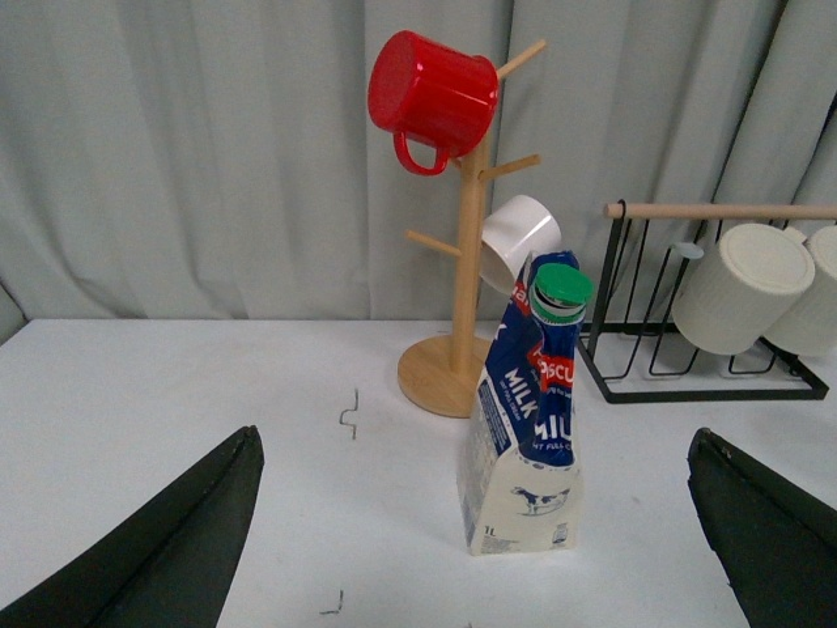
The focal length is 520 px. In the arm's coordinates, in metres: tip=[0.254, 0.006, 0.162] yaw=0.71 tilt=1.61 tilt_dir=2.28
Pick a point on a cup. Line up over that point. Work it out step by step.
Cup: at (432, 97)
Spot straight below the gripper: below the image
Gap right in the image ≈ -0.002 m
Gap up in the image ≈ 0.293 m
Image right, in the arm's axes = (cos(yaw), sin(yaw)) = (cos(0.71), sin(0.71)) = (0.758, 0.652)
Image up, in the arm's axes = (-sin(yaw), cos(yaw)) = (-0.652, 0.758)
Move = gap right × image right + gap up × image up = -0.002 × (0.758, 0.652) + 0.293 × (-0.652, 0.758) = (-0.193, 0.221) m
Goal = tip + move = (0.254, 0.006) + (-0.193, 0.221) = (0.061, 0.227) m
Distance to move = √((-0.193)² + 0.221²) = 0.293 m
Lined up before the move (within 0.02 m)? 0.293 ≥ 0.02, so no
